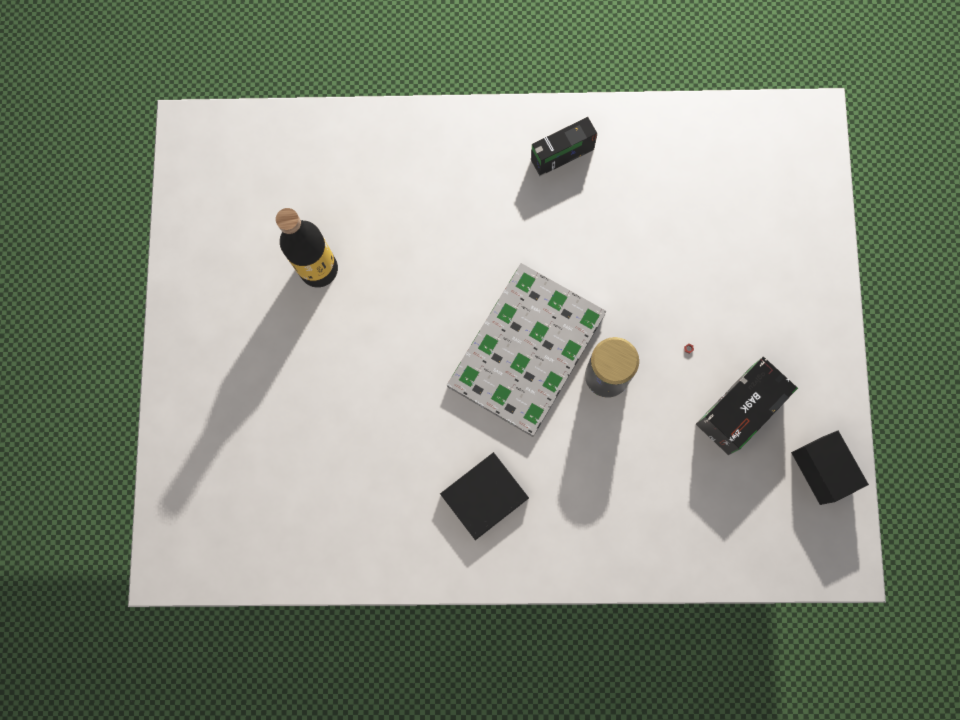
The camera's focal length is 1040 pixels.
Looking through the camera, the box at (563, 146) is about 1.5 m away.
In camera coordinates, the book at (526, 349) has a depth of 1.5 m.
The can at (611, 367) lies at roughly 1.4 m from the camera.
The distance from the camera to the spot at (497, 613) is 2.3 m.
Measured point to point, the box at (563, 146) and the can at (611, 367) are 0.4 m apart.
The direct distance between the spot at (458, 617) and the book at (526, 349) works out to 1.0 m.
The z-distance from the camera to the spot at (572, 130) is 1.5 m.
